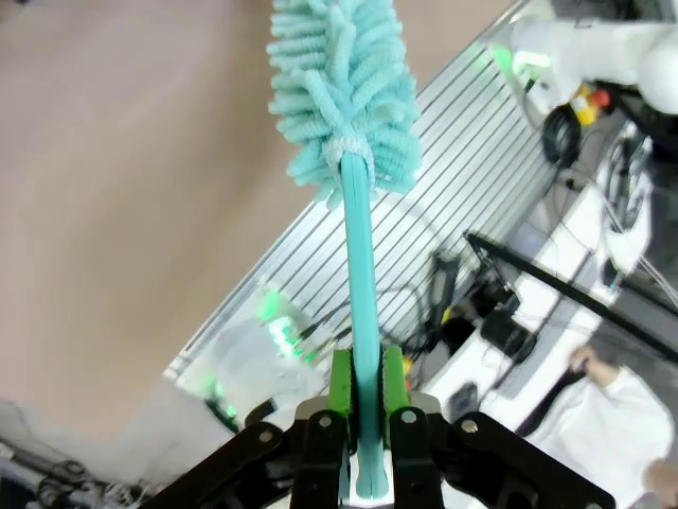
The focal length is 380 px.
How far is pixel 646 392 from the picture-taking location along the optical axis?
105.0cm

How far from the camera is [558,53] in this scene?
0.559m

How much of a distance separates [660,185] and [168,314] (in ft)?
11.301

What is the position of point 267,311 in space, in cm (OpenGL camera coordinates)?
(-12.6, -8.3, -62.3)

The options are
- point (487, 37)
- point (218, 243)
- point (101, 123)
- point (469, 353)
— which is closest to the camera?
point (101, 123)

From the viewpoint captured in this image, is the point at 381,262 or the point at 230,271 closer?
the point at 230,271

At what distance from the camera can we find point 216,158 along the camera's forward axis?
1.223 feet

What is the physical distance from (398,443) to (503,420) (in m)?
1.110

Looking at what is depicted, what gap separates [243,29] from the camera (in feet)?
1.076

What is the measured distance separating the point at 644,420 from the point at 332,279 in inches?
50.71

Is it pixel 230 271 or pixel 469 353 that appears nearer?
pixel 230 271

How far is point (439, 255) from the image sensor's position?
0.754m

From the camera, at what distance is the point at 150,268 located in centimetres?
38.5

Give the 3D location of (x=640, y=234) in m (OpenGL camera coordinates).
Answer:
(1.016, 0.089, -1.041)

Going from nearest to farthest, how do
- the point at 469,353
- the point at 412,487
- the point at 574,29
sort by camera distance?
1. the point at 412,487
2. the point at 574,29
3. the point at 469,353

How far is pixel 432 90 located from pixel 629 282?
108.1 cm

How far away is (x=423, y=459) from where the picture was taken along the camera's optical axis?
3.33 inches

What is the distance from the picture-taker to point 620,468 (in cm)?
97.1

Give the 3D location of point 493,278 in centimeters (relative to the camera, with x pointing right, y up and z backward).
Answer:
(30.7, -3.6, -75.4)

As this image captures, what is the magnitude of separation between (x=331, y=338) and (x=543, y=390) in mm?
825

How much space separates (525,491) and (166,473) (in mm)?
1999

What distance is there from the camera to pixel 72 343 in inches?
14.44
